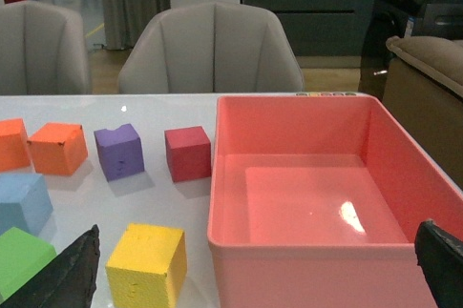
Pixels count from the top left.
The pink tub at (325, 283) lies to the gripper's right.
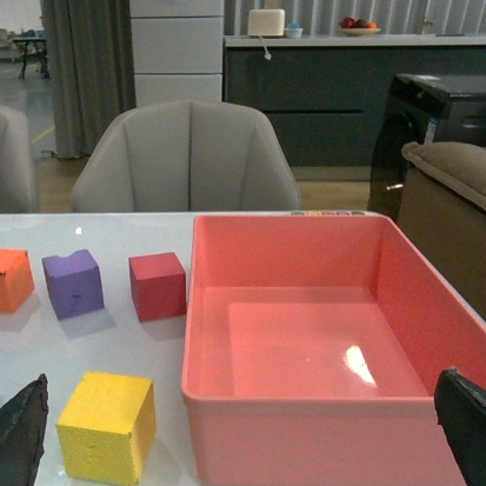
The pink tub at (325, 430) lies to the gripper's right.
